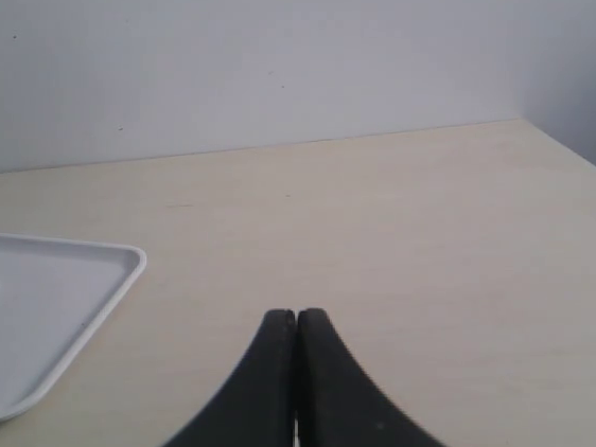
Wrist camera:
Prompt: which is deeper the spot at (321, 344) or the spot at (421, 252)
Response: The spot at (421, 252).

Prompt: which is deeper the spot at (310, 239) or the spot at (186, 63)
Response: The spot at (186, 63).

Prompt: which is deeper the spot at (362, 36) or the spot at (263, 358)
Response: The spot at (362, 36).

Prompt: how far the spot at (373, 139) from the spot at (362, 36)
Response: Around 13.8 cm.

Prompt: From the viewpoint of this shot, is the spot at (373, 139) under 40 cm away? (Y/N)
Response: N.

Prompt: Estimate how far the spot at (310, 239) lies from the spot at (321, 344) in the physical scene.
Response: Around 40.4 cm.

